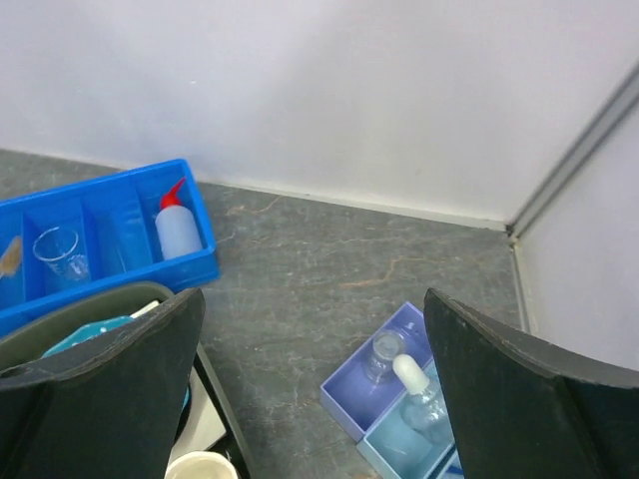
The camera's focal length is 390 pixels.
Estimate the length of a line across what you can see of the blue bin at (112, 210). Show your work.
Real size ≈ 26.8 cm
Opposite edges: (21, 263), (207, 217)
Size in the image = sqrt((207 - 21)^2 + (263 - 217)^2) = 192 px
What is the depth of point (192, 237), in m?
0.592
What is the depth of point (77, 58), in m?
0.570
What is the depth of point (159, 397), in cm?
10.7
